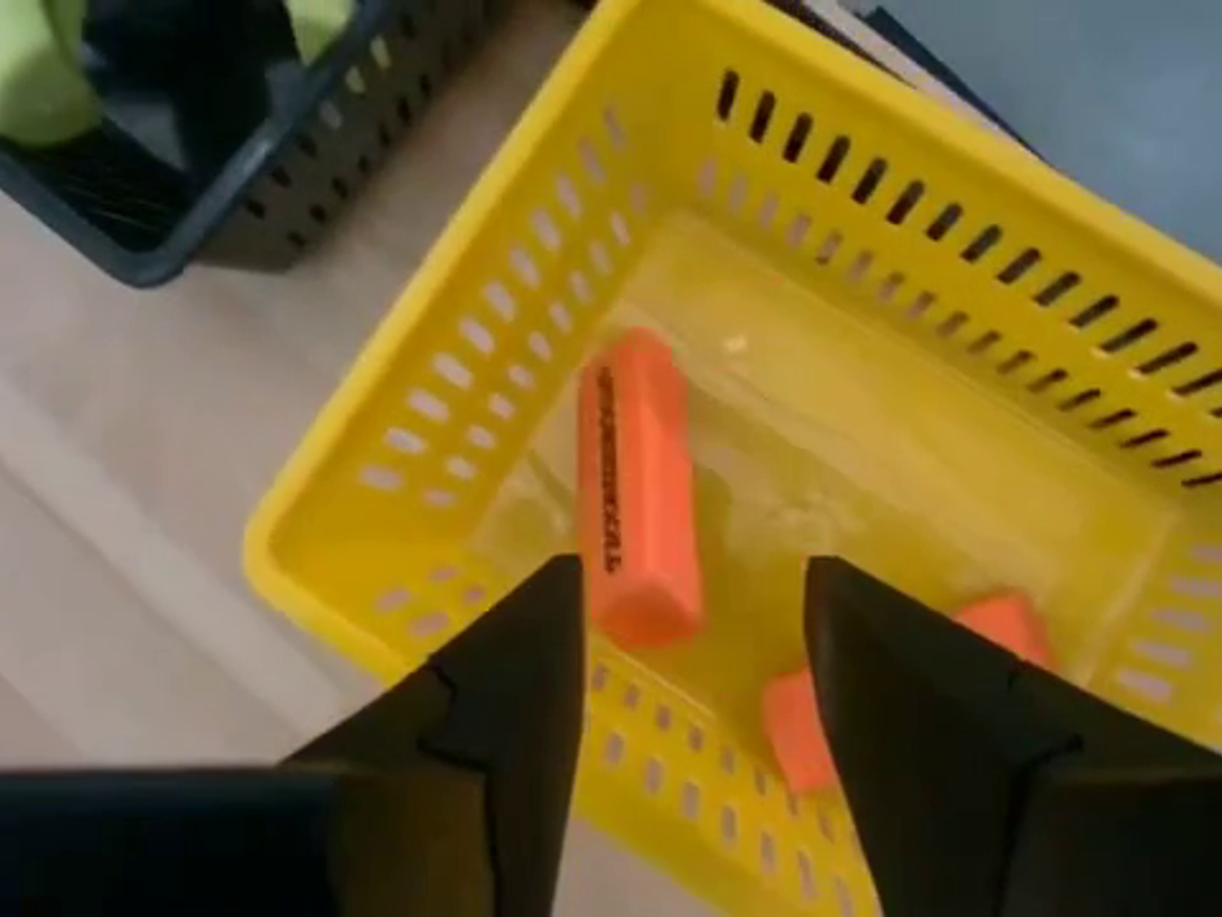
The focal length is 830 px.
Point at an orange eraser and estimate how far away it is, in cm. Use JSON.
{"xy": [635, 467], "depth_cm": 15.0}
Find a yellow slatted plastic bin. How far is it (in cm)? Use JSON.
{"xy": [1014, 406], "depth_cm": 17.0}
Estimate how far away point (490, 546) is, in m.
0.172
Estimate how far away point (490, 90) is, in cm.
18.3
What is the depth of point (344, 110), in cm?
14.2
